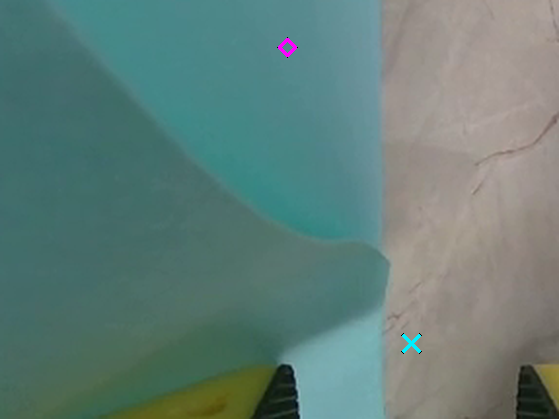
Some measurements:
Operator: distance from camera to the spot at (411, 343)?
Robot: 12.3 cm, roughly.
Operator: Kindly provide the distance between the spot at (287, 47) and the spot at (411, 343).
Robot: It comes to 5.8 cm.
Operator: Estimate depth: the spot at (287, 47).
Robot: I'd say 8.4 cm.
